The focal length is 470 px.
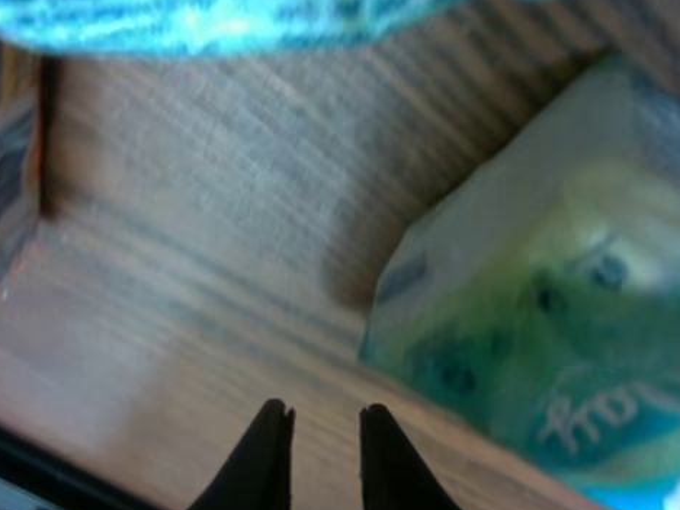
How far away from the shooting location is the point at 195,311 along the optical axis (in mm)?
121

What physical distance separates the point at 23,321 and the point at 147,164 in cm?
9.2

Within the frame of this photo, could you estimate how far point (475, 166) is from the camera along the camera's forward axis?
7.6cm

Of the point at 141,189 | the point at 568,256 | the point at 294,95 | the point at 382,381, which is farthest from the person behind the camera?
the point at 382,381

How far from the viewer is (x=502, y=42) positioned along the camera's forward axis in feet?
0.208

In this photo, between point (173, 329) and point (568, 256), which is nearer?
point (568, 256)

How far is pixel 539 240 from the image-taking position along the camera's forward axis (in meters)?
0.054

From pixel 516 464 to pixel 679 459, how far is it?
7.7 centimetres

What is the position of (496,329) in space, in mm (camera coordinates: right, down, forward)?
(20, 9, 60)

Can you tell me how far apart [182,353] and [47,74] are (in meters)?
0.081

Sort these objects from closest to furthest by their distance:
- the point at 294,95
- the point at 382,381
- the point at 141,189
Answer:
the point at 294,95
the point at 141,189
the point at 382,381

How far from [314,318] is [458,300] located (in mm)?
54

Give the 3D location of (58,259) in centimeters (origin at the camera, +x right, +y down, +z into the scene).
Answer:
(-7.3, 0.1, 12.2)

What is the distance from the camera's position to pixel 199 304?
119mm

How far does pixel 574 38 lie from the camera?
0.200 feet

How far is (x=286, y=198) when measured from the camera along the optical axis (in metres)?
0.090

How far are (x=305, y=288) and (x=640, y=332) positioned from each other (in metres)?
0.066

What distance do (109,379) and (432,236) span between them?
133 mm

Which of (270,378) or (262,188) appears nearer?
(262,188)

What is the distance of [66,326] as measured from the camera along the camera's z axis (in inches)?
5.66

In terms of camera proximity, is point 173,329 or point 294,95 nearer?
point 294,95

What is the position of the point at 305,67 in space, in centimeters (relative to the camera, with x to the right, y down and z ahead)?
(-0.5, -2.9, 7.2)

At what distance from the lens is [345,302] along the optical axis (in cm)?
10.5
